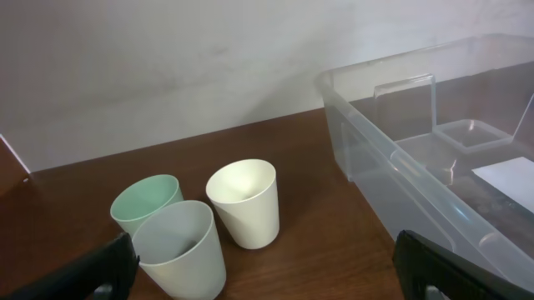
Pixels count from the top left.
- the container @ (429, 107) sideways distance from gripper: 247 mm right
